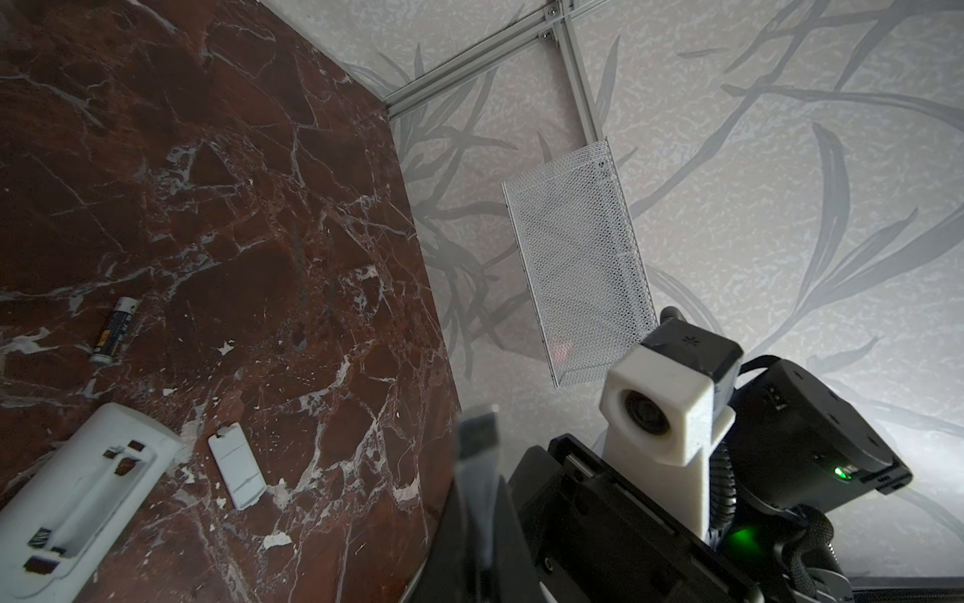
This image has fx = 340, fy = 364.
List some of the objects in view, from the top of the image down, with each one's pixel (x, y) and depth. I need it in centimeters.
white wire mesh shelf: [583, 265]; 61.7 cm
black AA battery: [105, 350]; 21.3 cm

